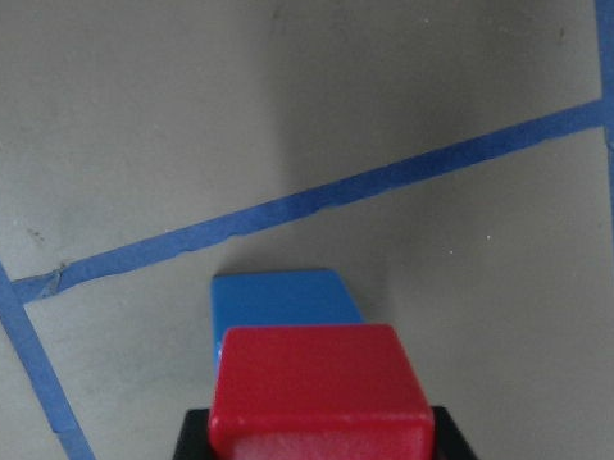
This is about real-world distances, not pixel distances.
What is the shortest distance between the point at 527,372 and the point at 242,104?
6.63 inches

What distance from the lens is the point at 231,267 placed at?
0.733 ft

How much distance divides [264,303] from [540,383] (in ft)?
0.457

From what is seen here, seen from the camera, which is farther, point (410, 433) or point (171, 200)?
point (171, 200)

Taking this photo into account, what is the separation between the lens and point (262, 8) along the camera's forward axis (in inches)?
7.65

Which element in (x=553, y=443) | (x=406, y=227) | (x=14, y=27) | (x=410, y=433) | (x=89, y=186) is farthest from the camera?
(x=553, y=443)

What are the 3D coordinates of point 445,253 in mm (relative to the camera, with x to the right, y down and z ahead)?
(54, 9, 237)

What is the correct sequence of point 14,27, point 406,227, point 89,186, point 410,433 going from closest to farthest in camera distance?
1. point 410,433
2. point 14,27
3. point 89,186
4. point 406,227

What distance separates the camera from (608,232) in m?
0.247

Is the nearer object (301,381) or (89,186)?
(301,381)

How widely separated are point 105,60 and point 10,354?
0.116 metres

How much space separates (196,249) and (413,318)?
0.303 ft

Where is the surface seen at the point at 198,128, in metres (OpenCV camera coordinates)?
(-0.038, -0.035, 0.204)

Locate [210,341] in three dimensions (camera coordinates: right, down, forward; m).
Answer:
(-0.038, 0.044, 0.233)

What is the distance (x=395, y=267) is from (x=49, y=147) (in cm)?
13.4

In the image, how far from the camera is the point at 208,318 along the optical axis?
0.229 meters

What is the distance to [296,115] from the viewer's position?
0.208 meters

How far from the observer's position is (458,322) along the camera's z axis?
24.9 centimetres

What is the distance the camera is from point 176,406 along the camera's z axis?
0.240m

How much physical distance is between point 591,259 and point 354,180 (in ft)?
0.351

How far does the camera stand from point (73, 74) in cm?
19.1

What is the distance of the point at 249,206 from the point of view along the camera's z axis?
21.7 centimetres

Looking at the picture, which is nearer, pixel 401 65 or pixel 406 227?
pixel 401 65
